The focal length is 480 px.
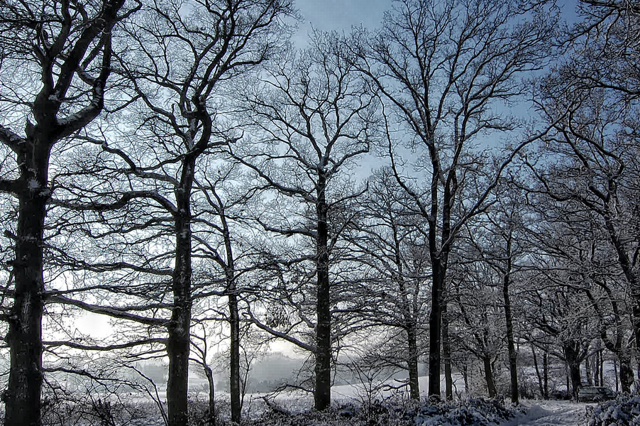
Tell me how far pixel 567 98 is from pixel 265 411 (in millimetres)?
15928

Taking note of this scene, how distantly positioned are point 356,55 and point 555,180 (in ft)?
29.4

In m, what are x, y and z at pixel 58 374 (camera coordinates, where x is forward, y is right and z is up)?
(8.77, -4.28, -2.63)

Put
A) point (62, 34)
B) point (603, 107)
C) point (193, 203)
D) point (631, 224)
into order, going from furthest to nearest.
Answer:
point (193, 203)
point (631, 224)
point (62, 34)
point (603, 107)

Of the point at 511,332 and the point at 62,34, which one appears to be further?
the point at 511,332

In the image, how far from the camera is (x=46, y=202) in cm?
905

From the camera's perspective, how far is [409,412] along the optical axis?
37.4 feet

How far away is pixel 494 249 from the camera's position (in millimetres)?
20998

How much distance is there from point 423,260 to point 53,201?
1330 centimetres

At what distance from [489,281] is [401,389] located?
745 cm

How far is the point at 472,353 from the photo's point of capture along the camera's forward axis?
86.3 ft

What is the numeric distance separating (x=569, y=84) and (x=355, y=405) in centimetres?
1106

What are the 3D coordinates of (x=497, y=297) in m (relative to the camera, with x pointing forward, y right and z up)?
(22.98, 8.57, -3.98)

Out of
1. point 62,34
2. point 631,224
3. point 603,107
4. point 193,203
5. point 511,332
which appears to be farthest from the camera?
point 511,332

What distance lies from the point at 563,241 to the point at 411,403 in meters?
11.0

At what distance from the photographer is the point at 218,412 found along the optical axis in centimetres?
2177

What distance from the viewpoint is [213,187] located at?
1612 cm

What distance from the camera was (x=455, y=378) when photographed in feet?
216

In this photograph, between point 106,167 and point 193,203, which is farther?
point 193,203

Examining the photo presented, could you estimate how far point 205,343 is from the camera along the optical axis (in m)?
13.4

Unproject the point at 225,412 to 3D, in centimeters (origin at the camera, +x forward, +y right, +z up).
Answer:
(2467, -434, -944)

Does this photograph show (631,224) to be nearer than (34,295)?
No

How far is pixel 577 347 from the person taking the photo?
27.5 meters
